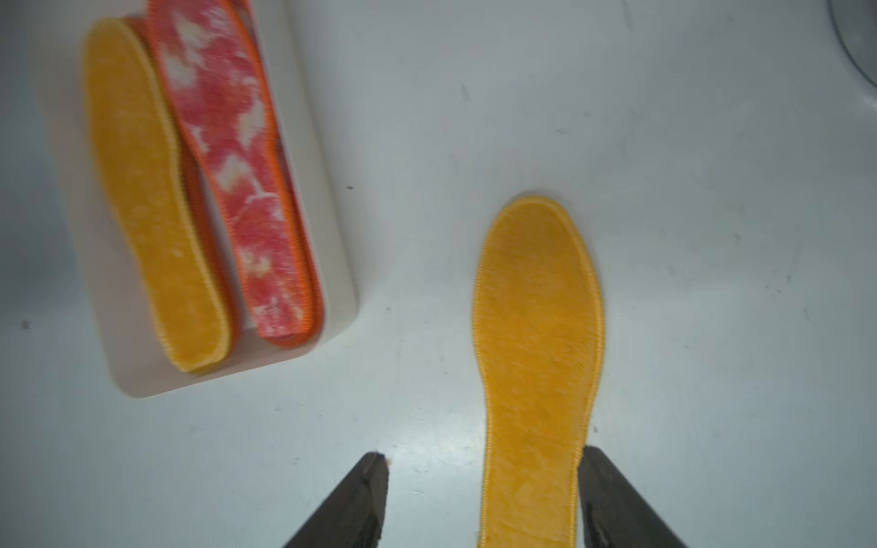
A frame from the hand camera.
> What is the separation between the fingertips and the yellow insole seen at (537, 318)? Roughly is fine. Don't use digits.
Four inches
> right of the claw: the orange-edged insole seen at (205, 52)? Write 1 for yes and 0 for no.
0
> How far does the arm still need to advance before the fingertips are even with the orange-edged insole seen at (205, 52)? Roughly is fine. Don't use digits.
Seven inches
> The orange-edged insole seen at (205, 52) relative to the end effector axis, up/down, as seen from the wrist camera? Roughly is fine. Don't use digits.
Up: five inches
